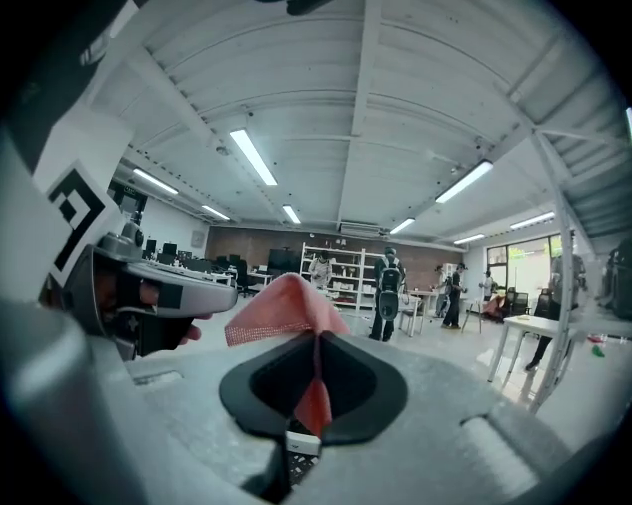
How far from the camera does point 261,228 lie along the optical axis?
5.175m

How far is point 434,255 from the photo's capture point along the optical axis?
4.468 m

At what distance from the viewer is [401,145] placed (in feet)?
5.221

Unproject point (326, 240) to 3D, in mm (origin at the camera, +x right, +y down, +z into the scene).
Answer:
(346, -396, 4955)

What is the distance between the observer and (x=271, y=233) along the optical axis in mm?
5155

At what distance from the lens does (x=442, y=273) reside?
4213 mm

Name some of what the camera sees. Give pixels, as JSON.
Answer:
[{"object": "cloth", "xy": [284, 307]}]

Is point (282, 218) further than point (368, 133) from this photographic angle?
Yes

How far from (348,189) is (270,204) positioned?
222.7cm

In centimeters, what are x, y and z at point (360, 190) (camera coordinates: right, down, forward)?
(93.4, -131.4, 299.1)

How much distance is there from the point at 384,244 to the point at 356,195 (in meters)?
2.292

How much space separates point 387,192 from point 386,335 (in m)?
2.769

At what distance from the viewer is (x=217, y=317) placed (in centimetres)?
240.1

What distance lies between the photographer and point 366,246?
15.776ft

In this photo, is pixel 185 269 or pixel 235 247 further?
pixel 235 247

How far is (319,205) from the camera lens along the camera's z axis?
3.933 metres

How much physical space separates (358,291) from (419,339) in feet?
8.004

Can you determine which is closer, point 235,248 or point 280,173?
point 280,173
